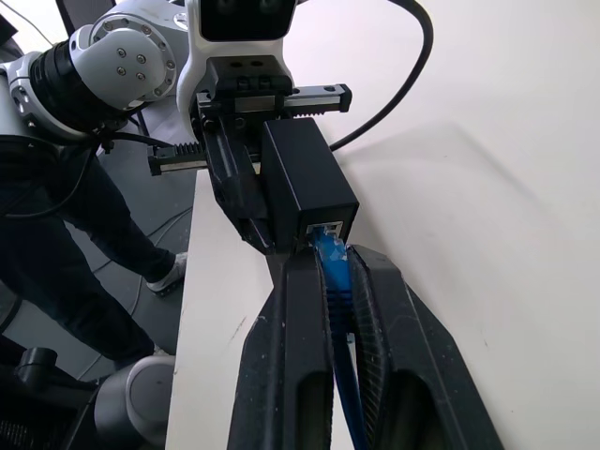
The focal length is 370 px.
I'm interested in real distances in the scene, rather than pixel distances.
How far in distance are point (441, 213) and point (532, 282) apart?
7.3 centimetres

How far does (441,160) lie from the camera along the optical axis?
0.29m

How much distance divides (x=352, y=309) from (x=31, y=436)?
0.48m

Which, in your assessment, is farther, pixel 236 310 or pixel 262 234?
pixel 236 310

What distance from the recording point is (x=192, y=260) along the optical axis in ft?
1.00

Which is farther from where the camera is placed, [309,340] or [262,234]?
[262,234]

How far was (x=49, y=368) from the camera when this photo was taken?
477 millimetres

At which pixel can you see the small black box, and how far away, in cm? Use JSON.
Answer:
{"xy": [306, 177], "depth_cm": 11.7}

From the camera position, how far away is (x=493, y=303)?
0.682ft

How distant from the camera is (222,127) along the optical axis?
0.15m

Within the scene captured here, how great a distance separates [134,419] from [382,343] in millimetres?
342

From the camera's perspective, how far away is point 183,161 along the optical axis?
17.4 centimetres

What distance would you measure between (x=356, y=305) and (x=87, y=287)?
3.137 ft

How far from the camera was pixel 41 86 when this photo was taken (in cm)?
23.0

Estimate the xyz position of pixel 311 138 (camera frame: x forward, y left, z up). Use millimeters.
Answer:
(131, -6, 30)

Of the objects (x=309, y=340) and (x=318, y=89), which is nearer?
(x=309, y=340)

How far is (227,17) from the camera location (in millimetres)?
153

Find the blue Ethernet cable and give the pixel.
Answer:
[334, 262]

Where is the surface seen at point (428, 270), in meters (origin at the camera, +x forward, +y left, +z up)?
(0.235, -0.086, -0.029)
